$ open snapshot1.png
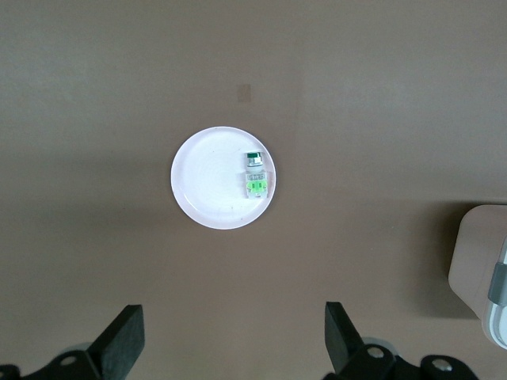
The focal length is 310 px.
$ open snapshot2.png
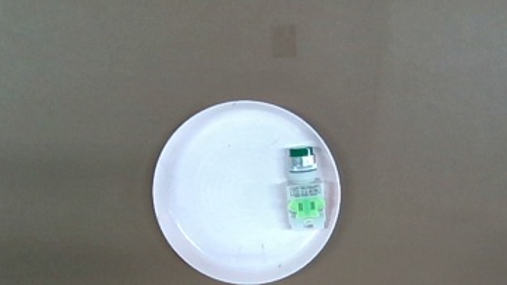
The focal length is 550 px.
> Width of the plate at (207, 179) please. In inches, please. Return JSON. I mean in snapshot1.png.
{"answer_in": 7.4}
